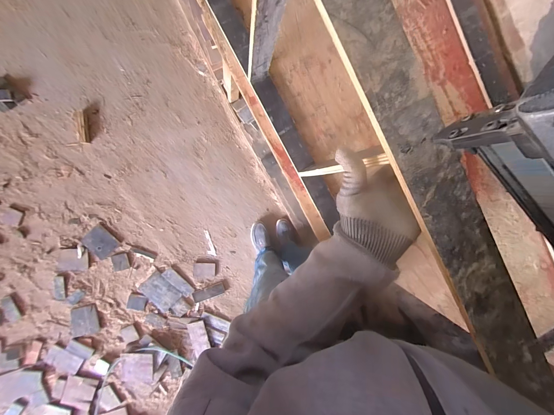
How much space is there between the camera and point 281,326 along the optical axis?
1.074ft

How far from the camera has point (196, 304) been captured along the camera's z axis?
1404 mm

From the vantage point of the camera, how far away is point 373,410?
0.684ft

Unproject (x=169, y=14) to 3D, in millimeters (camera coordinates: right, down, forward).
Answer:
(-544, -983, 1290)

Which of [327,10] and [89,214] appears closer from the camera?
[327,10]

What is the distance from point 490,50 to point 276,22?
751 mm

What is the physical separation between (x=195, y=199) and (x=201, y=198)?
3.5 centimetres

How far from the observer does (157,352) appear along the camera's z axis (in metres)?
1.329

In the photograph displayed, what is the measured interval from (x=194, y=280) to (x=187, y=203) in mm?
426

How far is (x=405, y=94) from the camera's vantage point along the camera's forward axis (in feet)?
0.826

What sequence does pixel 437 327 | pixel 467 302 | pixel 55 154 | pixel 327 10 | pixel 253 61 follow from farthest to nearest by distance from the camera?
pixel 55 154, pixel 253 61, pixel 437 327, pixel 467 302, pixel 327 10

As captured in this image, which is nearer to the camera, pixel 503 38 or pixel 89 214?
pixel 503 38

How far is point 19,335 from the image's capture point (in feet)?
3.806

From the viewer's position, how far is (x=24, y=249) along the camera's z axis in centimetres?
115.2

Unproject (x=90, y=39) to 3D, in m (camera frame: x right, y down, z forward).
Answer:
(-0.900, -0.814, 1.229)

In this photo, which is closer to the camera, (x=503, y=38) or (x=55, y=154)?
(x=503, y=38)

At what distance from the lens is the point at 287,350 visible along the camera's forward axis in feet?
1.053

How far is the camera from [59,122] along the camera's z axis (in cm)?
125.4

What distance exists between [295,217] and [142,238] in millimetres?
822

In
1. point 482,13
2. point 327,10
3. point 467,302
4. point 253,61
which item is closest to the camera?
point 327,10

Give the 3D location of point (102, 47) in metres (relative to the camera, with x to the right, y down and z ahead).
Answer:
(-0.854, -0.785, 1.243)

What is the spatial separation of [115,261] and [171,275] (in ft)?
0.925

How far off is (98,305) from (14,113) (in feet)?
3.260
